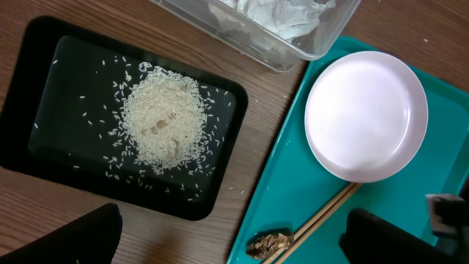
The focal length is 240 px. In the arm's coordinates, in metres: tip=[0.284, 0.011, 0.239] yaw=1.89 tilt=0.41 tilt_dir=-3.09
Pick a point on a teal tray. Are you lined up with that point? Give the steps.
Teal tray: pixel (297, 186)
Going straight down, the gripper lands at: (214, 145)
Offset right in the picture ≈ 0.123 m
Offset up in the picture ≈ -0.063 m
Picture right, in the arm's axes = (cos(yaw), sin(yaw)) = (cos(1.89), sin(1.89)) = (-0.314, 0.949)
Picture up, in the arm's axes = (-sin(yaw), cos(yaw)) = (-0.949, -0.314)
Move = offset right × picture right + offset up × picture up = 0.123 × (-0.314, 0.949) + (-0.063) × (-0.949, -0.314) = (0.021, 0.137) m
New position = tip + move = (0.284, 0.011) + (0.021, 0.137) = (0.305, 0.148) m
Distance to move = √(0.021² + 0.137²) = 0.139 m
Lined up (within 0.02 m)? 0.139 ≥ 0.02, so no
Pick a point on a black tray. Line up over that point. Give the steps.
Black tray: pixel (42, 151)
Going straight down, the gripper lands at: (214, 145)
Offset right in the picture ≈ -0.230 m
Offset up in the picture ≈ -0.008 m
Picture right, in the arm's axes = (cos(yaw), sin(yaw)) = (cos(1.89), sin(1.89)) = (-0.314, 0.949)
Picture up, in the arm's axes = (-sin(yaw), cos(yaw)) = (-0.949, -0.314)
Move = offset right × picture right + offset up × picture up = -0.230 × (-0.314, 0.949) + (-0.008) × (-0.949, -0.314) = (0.080, -0.216) m
New position = tip + move = (0.284, 0.011) + (0.080, -0.216) = (0.364, -0.205) m
Distance to move = √(0.080² + (-0.216)²) = 0.230 m
Already lined up (within 0.02 m)? 0.230 ≥ 0.02, so no
